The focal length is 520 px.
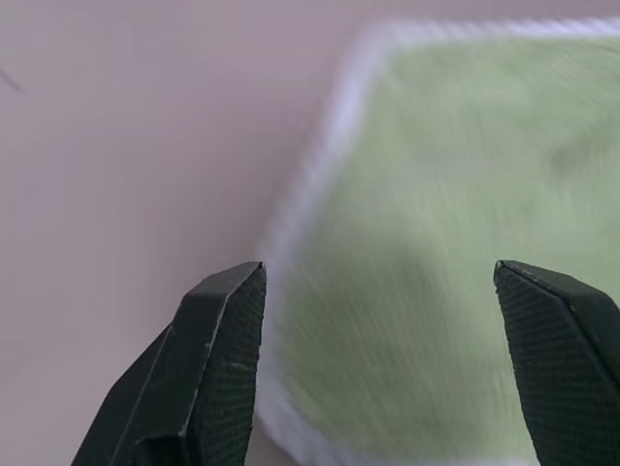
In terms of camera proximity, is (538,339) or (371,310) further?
(371,310)

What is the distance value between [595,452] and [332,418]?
0.220 ft

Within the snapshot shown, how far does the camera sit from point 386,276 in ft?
0.454

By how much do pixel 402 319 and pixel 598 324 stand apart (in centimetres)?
6.6

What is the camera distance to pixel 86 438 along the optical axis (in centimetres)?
6.1

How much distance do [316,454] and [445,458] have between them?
32mm

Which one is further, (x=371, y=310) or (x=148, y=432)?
(x=371, y=310)

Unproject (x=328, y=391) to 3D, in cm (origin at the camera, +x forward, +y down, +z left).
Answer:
(12.4, 3.8, -0.4)

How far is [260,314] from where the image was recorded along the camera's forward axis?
97mm

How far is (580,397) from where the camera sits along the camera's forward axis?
0.067 m

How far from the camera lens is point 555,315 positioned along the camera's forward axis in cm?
7.5

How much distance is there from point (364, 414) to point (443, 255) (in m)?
0.049

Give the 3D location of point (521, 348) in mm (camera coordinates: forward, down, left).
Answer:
(90, 21, -38)

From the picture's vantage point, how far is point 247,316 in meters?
0.087

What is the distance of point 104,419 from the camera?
0.063 metres

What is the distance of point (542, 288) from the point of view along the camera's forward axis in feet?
0.266

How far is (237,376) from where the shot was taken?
0.078 metres

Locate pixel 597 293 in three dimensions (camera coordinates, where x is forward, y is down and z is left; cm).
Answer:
(7.5, 0.9, -4.3)

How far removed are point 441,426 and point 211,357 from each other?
0.255 ft
